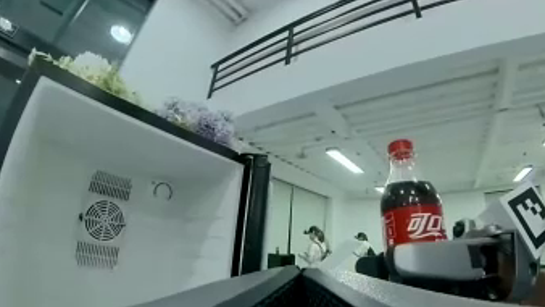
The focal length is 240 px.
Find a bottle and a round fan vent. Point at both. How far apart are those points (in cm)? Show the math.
Bottle: pixel (411, 206), depth ~ 22.1 cm
Round fan vent: pixel (104, 220), depth ~ 40.1 cm
Gap in the image plane ~ 51.6 cm
Depth gap = 40.1 - 22.1 = 18.0 cm
Straight-line distance = sqrt(gap in the image plane**2 + depth gap**2) = sqrt(51.6**2 + 18.0**2) = 54.6 cm
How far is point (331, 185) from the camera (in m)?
6.007
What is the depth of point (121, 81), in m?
0.330
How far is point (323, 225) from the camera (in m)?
6.340
